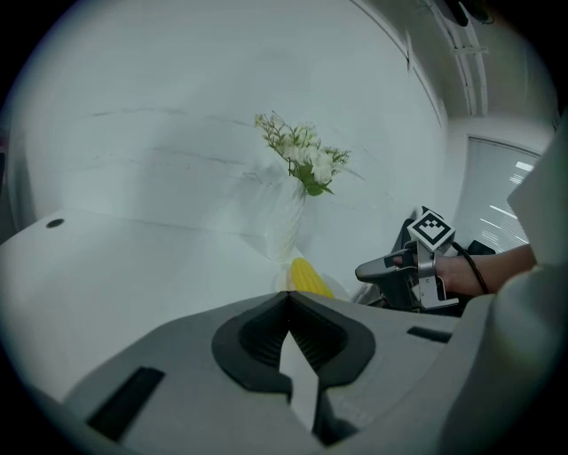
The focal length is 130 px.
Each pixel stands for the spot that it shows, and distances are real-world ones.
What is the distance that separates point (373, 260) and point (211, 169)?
450mm

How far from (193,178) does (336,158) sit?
1.255 ft

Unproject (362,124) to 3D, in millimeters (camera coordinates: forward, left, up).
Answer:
(434, -322, 426)

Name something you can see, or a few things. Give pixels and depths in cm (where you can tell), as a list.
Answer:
- flower vase [282, 219]: 31.1 cm
- bright pale panel [502, 187]

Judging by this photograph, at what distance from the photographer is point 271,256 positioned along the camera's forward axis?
346 millimetres

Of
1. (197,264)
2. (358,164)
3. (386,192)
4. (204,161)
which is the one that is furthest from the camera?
(386,192)

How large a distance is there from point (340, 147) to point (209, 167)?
0.452 metres

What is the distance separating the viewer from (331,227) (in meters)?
0.572

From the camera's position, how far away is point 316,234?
555 millimetres

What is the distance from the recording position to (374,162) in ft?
1.727

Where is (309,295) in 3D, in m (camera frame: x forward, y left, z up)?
(0.099, -0.019, -0.055)

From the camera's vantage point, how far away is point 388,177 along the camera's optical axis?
60.1cm

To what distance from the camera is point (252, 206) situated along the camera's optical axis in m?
0.413

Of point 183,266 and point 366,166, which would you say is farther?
point 366,166

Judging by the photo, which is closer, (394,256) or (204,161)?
(394,256)

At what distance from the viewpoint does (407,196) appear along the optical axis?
763mm

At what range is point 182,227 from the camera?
0.344 m

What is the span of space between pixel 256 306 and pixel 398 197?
1019mm
